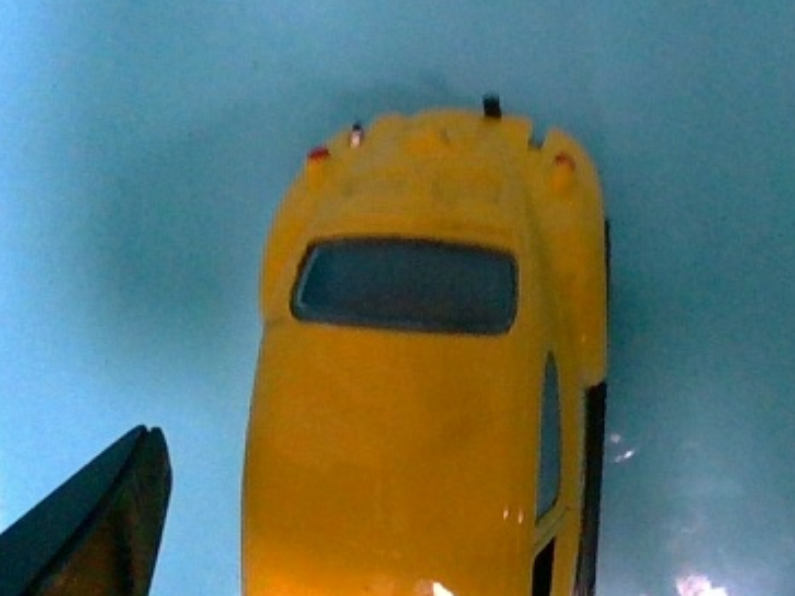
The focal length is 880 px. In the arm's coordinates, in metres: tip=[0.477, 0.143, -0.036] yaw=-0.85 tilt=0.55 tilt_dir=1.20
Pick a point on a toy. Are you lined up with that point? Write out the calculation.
Toy: pixel (425, 437)
Spot straight below the gripper: (505, 433)
Gap right in the image ≈ -0.006 m
Gap up in the image ≈ 0.002 m
Image right, in the arm's axes = (cos(yaw), sin(yaw)) = (cos(-0.85), sin(-0.85)) = (0.660, -0.751)
Image up, in the arm's axes = (-sin(yaw), cos(yaw)) = (0.751, 0.660)
Move = gap right × image right + gap up × image up = -0.006 × (0.660, -0.751) + 0.002 × (0.751, 0.660) = (-0.002, 0.006) m
Goal = tip + move = (0.477, 0.143) + (-0.002, 0.006) = (0.475, 0.149) m
Distance to move = √((-0.002)² + 0.006²) = 0.006 m
Lined up (within 0.02 m)? 0.006 < 0.02, so yes
